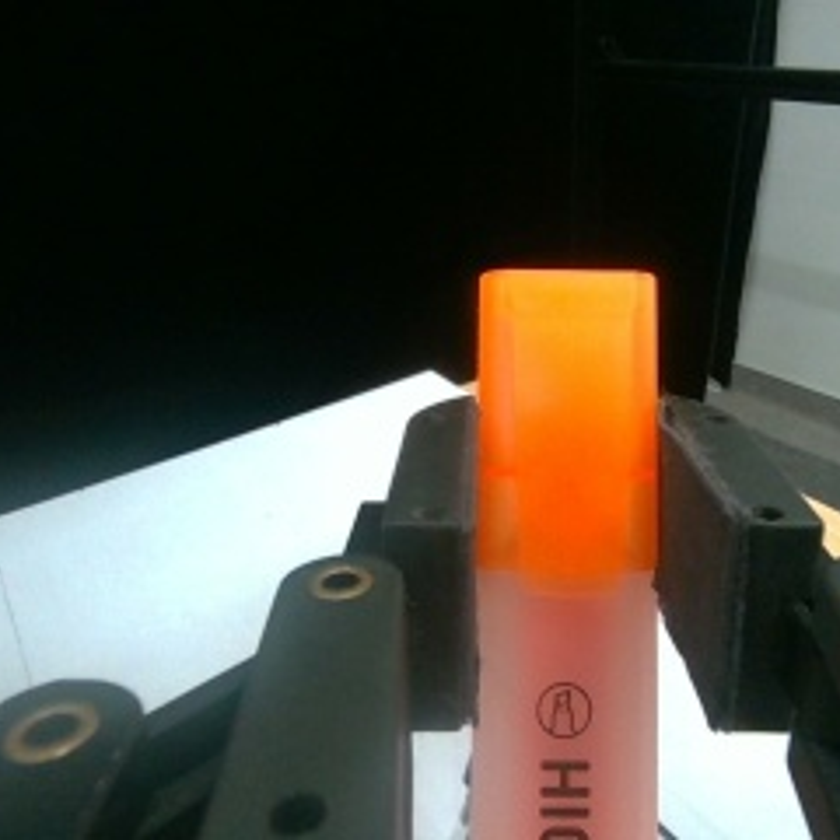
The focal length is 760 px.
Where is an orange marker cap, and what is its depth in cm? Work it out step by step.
Pixel: (568, 393)
Opposite edges: (567, 271), (567, 586)
Size in the image = 586 - 271 = 315 px
Physical size ~ 4.1 cm
Depth = focal length * physical size / size in the image = 760 * 4.1 / 315 = 9.9 cm
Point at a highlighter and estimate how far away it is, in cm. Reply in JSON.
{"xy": [565, 523], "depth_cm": 9.7}
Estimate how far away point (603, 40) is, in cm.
125.0
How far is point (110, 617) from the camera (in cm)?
34.9
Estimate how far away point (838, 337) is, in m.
1.64
